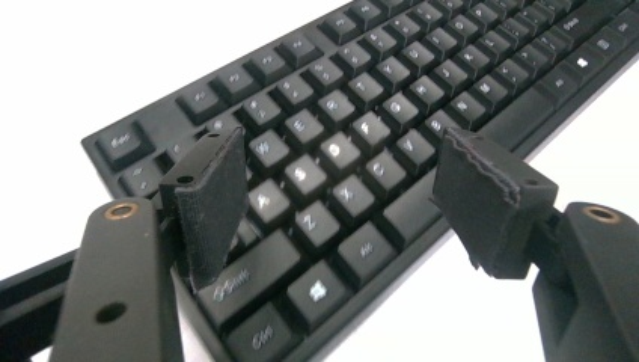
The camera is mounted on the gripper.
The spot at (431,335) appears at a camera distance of 13 centimetres.
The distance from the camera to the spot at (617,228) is 7 centimetres.
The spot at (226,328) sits 11 centimetres from the camera.
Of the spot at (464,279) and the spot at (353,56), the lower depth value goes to the spot at (464,279).
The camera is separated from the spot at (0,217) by 14 centimetres.
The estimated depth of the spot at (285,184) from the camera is 13 centimetres.
